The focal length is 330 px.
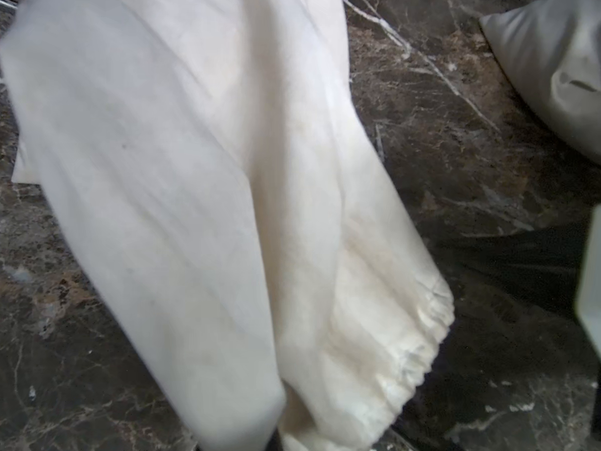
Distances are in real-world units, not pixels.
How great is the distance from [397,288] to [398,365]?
0.025 meters

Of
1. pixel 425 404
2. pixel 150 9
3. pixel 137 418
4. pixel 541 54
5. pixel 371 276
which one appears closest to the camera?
pixel 150 9

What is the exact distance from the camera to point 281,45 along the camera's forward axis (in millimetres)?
102

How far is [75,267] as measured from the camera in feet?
0.511

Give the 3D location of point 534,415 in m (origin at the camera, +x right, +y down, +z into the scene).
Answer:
(0.131, 0.101, 0.224)

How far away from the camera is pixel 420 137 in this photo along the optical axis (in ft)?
0.866

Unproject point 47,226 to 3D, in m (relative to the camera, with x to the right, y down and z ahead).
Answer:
(-0.134, 0.001, 0.156)

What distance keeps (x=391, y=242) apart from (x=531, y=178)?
0.213 metres

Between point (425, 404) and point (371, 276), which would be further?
point (425, 404)

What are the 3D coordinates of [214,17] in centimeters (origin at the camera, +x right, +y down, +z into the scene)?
(-2.7, -6.1, 9.8)

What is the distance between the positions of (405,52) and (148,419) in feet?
0.992

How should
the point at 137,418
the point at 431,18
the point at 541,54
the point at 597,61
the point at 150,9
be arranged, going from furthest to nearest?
the point at 431,18
the point at 541,54
the point at 597,61
the point at 137,418
the point at 150,9

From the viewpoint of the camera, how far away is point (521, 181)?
283mm

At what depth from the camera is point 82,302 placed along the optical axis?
0.500 ft

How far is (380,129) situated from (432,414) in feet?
0.557

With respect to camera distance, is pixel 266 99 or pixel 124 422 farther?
pixel 124 422

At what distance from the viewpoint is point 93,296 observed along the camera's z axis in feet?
0.508

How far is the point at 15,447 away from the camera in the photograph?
0.128 metres

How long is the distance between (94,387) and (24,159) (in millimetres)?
121

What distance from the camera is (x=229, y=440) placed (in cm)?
7.0

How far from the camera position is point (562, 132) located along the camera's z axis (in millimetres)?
283

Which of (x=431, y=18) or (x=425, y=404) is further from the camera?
(x=431, y=18)

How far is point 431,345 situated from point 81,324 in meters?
0.154
